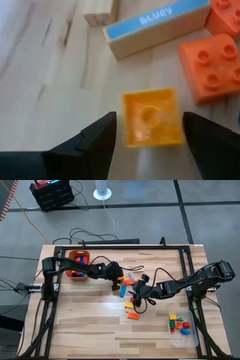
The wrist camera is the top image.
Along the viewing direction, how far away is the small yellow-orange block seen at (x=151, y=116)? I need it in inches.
About 3.6 in.

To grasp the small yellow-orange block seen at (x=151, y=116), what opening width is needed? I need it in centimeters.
About 3.0 cm.

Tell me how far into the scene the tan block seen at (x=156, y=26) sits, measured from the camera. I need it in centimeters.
About 11.0 cm.

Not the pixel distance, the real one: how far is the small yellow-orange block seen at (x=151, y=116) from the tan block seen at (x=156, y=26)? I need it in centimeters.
About 6.1 cm.

